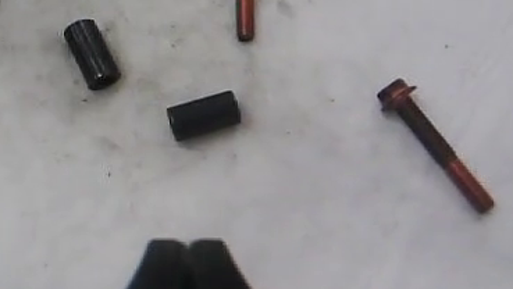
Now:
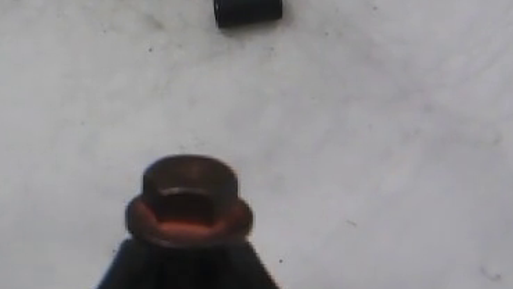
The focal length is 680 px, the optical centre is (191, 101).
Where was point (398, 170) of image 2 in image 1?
[385, 266]
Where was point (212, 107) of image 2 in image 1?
[182, 227]
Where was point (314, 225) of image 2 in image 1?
out of view
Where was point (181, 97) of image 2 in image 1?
[148, 221]
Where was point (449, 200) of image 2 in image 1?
out of view
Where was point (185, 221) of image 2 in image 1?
moved
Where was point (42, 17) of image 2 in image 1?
out of view
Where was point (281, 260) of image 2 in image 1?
out of view
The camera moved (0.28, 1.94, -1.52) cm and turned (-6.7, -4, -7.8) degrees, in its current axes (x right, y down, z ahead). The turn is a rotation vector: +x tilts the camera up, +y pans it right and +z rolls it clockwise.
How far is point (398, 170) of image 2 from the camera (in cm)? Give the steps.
Match in image 1: (385, 266)
Lens distortion: small
With the camera's turn undone = (385, 266) rotated by (6.7, 4, 7.8) degrees = (413, 214)
Parallax in y = 214 - 170 = 44 px
Pixels from centre = 214 - 101 = 113 px
Depth = (focal length * move down - pixels from centre * move ahead) / parallax = (680 * 1.94 - 113 * (-1.52)) / 44 = (1319.2 - (-171.76)) / 44 = 1490.96 / 44 = 33.9 cm
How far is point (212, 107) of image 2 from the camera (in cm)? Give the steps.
Match in image 1: (182, 227)
Lens distortion: small
With the camera's turn undone = (182, 227) rotated by (6.7, 4, 7.8) degrees = (218, 147)
Parallax in y = 147 - 107 = 40 px
Pixels from centre = 147 - 101 = 46 px
Depth = (focal length * move down - pixels from centre * move ahead) / parallax = (680 * 1.94 - 46 * (-1.52)) / 40 = (1319.2 - (-69.92)) / 40 = 1389.12 / 40 = 34.7 cm
